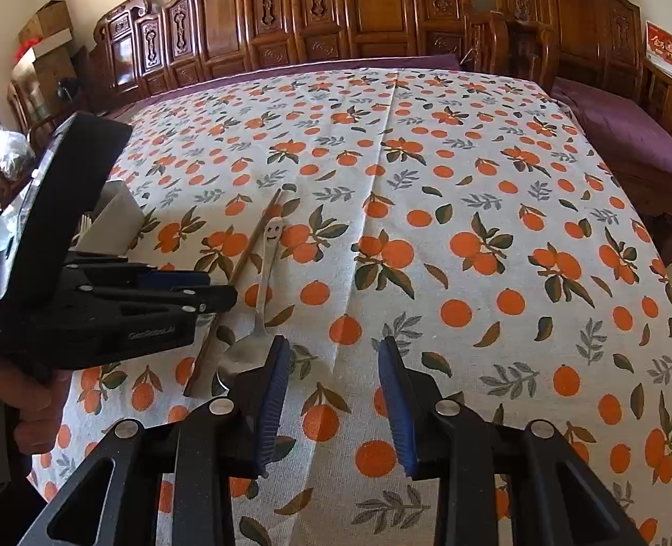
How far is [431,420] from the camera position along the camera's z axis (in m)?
0.08

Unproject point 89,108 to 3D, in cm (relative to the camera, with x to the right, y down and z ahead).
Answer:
(-155.9, -103.4, 138.2)

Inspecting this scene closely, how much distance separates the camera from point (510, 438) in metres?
0.07

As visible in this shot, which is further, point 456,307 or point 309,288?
point 309,288

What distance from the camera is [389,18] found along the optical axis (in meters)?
0.93

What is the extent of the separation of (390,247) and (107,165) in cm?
19.6

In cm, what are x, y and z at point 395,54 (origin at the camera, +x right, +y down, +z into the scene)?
(23.2, -84.2, 102.1)

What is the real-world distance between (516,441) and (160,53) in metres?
1.89

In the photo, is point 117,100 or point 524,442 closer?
point 524,442

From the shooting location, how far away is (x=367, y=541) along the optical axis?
4.68 inches

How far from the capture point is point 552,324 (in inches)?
7.05

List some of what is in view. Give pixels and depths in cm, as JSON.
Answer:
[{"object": "table", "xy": [492, 239], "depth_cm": 23.3}, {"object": "tray", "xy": [120, 219], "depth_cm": 27.5}, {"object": "spoon bowl", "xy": [237, 359], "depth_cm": 19.6}, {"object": "chopstick", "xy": [252, 244], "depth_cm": 26.4}]

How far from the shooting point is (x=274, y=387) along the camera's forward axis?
95 millimetres

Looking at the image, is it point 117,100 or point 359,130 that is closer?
point 359,130

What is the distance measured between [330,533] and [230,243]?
234 mm

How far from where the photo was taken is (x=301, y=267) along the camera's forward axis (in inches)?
9.49

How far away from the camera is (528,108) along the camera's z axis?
39.6cm

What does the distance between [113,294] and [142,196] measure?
0.960 feet
